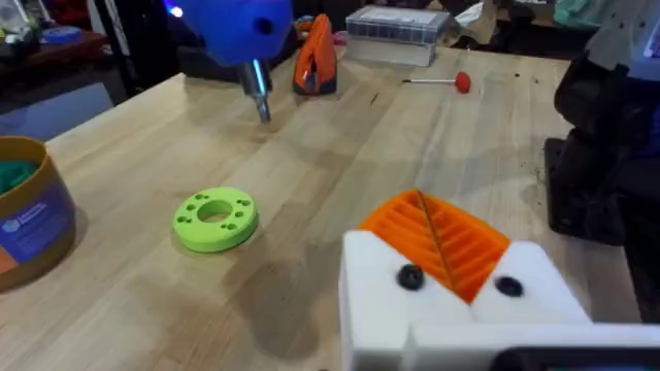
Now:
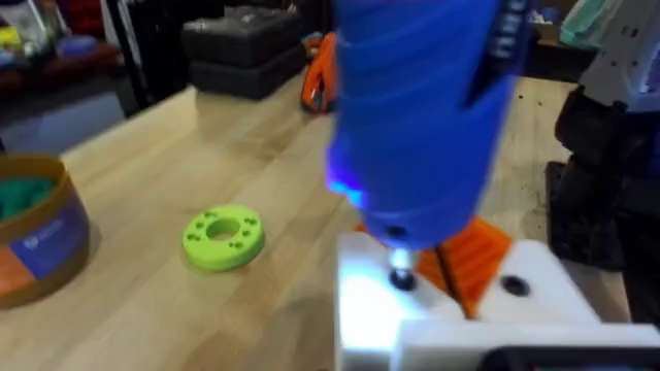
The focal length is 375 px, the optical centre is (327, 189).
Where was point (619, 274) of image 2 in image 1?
[621, 250]
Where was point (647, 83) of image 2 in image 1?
[651, 48]
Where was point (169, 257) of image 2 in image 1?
[159, 240]
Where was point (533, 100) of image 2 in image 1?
[530, 78]
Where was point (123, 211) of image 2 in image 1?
[110, 196]
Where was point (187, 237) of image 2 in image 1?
[177, 220]
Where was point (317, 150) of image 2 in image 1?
[310, 132]
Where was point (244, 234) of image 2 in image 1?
[237, 215]
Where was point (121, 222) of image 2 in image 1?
[108, 206]
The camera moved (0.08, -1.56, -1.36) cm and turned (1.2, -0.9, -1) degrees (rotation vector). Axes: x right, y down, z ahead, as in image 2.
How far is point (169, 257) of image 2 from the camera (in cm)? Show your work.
In image 1: (159, 240)
Lens distortion: small
Without the rotation = (159, 240) rotated by (-1.2, 0.9, 1) degrees = (165, 245)
Disparity in y = 245 - 257 = -12 px
Pixels from centre = 245 - 189 = 56 px
Depth = (focal length * move down - pixels from centre * move ahead) / disparity = (375 * (-1.56) - 56 * (-1.36)) / (-12) = (-585 - (-76.16)) / (-12) = -508.84 / (-12) = 42.4 cm
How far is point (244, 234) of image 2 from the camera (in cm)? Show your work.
In image 1: (237, 215)
Lens distortion: small
Without the rotation = (237, 215) rotated by (-1.2, 0.9, 1) degrees = (243, 221)
Disparity in y = 221 - 234 = -13 px
Pixels from centre = 221 - 189 = 32 px
Depth = (focal length * move down - pixels from centre * move ahead) / disparity = (375 * (-1.56) - 32 * (-1.36)) / (-13) = (-585 - (-43.52)) / (-13) = -541.48 / (-13) = 41.7 cm
